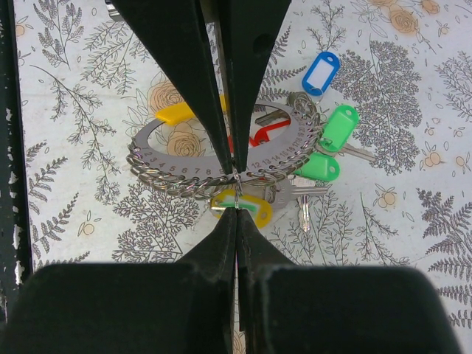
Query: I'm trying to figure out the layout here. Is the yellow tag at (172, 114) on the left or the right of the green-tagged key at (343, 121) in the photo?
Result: left
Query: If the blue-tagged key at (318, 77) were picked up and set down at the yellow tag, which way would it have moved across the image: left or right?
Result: left
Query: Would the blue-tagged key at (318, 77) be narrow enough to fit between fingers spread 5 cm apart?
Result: yes
